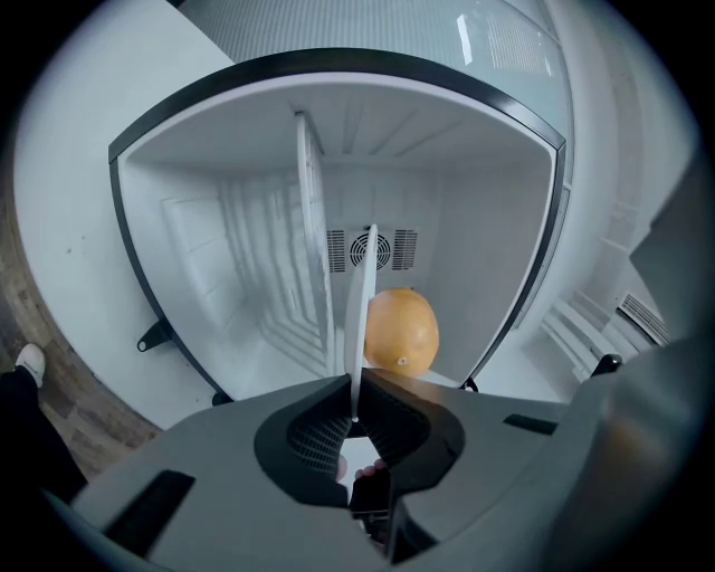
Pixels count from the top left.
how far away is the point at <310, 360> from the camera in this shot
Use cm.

30.4 centimeters.

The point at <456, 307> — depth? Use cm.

26.7 centimeters.

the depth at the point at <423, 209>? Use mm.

291 millimeters.

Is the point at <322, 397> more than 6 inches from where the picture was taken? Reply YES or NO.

NO.

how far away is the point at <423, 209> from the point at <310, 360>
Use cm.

36.1 centimeters.

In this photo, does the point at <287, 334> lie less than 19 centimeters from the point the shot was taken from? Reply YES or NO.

NO.

